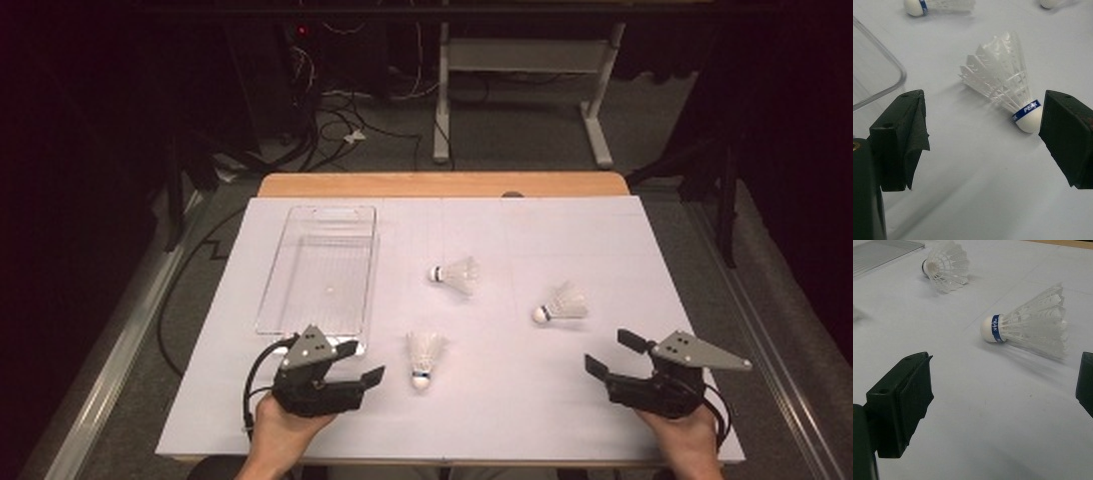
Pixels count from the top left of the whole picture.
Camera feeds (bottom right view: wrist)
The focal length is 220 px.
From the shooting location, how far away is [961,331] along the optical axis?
0.234 m

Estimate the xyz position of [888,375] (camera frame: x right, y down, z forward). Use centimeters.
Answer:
(-3.0, 0.6, 7.9)

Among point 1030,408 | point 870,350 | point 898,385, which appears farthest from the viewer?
point 870,350

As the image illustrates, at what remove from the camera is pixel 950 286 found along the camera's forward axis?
0.309 meters

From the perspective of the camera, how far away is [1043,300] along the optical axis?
6.50 inches

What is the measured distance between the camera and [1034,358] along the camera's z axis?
0.193 m

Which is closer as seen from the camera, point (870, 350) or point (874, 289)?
point (870, 350)

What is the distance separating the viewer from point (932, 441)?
0.493 ft

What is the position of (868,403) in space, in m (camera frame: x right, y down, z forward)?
(-0.032, 0.013, 0.069)

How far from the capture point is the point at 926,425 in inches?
6.29

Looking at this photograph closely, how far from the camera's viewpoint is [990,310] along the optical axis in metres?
0.256

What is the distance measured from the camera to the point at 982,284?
30.6 centimetres

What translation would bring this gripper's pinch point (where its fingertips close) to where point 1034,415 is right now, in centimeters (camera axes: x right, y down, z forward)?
(2.8, 3.3, 4.2)

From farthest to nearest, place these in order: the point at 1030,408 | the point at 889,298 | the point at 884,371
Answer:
1. the point at 889,298
2. the point at 884,371
3. the point at 1030,408

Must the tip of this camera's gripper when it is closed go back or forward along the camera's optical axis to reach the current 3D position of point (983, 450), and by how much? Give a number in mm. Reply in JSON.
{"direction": "forward", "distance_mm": 29}

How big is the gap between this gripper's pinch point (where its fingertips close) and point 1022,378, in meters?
0.072

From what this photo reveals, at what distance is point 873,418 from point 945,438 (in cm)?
8.9

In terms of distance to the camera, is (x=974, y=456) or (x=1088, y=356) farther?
(x=974, y=456)

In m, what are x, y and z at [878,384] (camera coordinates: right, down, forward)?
(-0.031, 0.008, 0.073)

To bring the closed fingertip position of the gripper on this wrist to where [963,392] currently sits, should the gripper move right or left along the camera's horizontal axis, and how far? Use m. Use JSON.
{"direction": "left", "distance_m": 0.023}

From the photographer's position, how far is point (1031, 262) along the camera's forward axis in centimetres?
34.2

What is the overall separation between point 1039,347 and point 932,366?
0.318 ft

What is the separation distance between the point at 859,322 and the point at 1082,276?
0.299 metres

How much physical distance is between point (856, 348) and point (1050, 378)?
19.7 centimetres

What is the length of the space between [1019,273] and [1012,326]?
170mm

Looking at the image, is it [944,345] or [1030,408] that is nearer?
[1030,408]

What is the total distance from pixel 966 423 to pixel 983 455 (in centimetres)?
2.6
